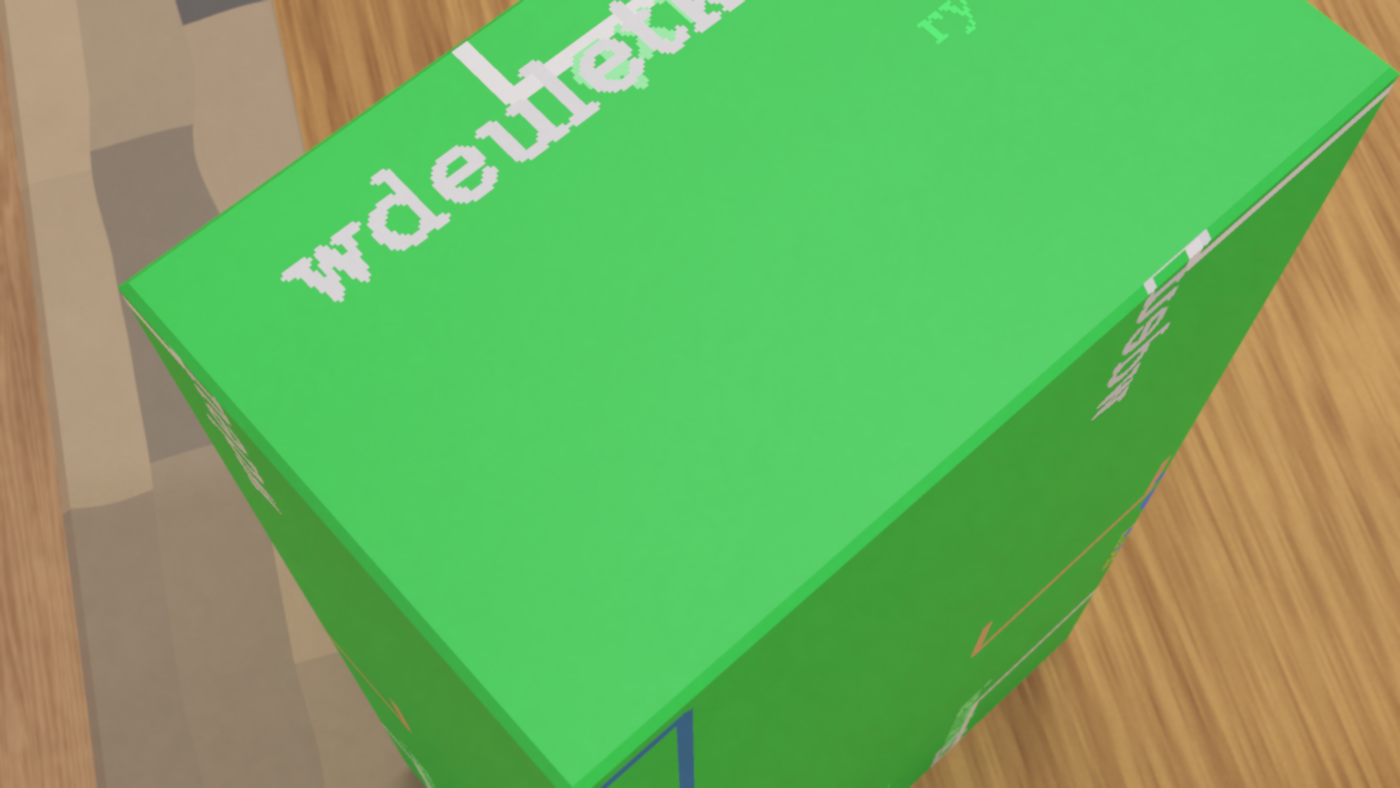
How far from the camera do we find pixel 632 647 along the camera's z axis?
13.5 centimetres

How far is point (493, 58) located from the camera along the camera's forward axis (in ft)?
0.51

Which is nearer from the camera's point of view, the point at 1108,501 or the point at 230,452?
the point at 230,452

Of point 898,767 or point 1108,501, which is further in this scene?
point 898,767

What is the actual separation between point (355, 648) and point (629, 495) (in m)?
0.08

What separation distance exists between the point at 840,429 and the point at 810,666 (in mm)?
26

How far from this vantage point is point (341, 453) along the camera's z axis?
14.1 centimetres

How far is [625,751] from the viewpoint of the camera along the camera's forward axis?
0.432 ft

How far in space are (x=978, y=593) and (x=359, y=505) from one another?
8.1cm

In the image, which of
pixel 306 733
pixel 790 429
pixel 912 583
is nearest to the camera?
pixel 790 429

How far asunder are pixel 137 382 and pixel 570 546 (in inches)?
8.06

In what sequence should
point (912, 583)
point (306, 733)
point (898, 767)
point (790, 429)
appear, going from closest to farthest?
point (790, 429)
point (912, 583)
point (898, 767)
point (306, 733)

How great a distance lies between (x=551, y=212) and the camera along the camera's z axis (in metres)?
0.15

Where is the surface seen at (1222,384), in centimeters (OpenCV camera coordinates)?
(9.1, -0.2, 32.1)

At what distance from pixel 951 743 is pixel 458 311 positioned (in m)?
0.17

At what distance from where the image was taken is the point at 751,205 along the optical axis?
0.15 m

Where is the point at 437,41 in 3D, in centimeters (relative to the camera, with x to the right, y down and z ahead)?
(-5.0, -6.8, 35.2)

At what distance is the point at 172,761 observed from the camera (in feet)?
0.96

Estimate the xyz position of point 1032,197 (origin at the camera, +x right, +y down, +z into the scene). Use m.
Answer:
(0.027, -0.016, 0.151)

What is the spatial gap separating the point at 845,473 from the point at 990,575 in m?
0.06

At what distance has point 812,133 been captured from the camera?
153 mm

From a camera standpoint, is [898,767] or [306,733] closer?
[898,767]

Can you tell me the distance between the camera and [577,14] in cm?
15.9
